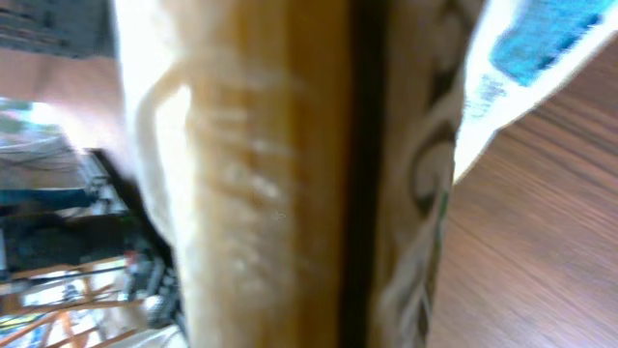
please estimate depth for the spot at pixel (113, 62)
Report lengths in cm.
49.6 centimetres
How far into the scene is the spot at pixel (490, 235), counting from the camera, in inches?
8.6 inches
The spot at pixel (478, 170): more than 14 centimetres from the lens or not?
yes
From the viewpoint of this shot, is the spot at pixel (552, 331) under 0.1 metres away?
no
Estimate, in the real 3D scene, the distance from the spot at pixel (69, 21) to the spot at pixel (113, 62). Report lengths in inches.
2.9 inches
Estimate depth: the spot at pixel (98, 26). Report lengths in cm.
48.0 centimetres
